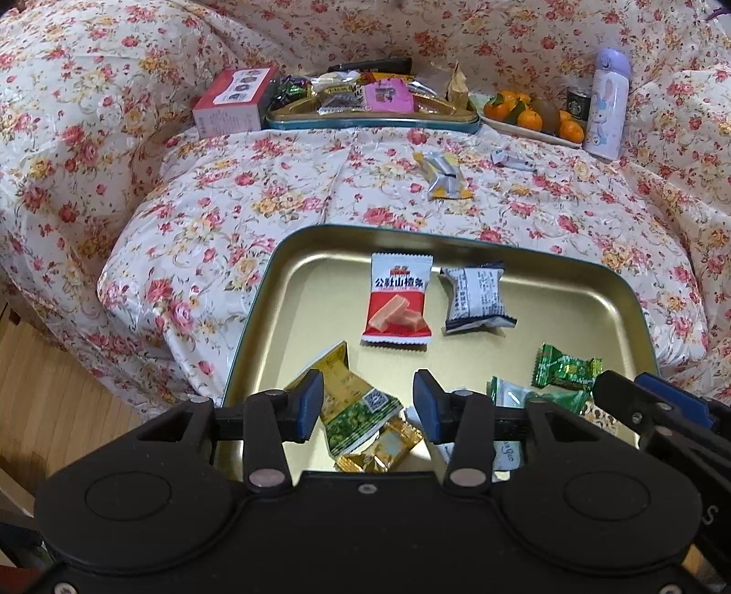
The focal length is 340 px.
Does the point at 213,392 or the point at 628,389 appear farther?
the point at 213,392

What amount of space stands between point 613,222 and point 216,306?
44.3 centimetres

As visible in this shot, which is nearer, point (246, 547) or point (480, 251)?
point (246, 547)

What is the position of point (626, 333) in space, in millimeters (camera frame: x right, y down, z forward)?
(226, 31, 237)

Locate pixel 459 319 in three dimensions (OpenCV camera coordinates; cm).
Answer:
(6.4, 1.5, 23.9)

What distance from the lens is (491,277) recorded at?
244 mm

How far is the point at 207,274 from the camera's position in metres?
0.280

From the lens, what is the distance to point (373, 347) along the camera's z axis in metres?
0.242

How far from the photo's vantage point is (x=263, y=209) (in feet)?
1.086

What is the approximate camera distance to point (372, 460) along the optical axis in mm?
183

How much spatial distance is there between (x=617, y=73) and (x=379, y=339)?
547 mm

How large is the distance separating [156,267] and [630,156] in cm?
70.2

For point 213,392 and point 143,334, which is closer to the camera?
point 213,392

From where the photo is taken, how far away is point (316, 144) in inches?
16.01

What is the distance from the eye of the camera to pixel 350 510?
0.053m

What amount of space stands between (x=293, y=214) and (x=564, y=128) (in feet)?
1.447

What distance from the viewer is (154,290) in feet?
0.842

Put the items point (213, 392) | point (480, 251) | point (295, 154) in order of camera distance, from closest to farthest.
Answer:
point (213, 392)
point (480, 251)
point (295, 154)

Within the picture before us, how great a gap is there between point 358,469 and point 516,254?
0.200 metres

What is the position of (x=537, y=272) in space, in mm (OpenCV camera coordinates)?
(144, -22, 266)

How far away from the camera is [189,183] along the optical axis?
0.363 metres

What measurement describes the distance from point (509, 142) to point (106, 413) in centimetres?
116.2

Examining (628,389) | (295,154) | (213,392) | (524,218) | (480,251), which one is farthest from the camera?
(295,154)
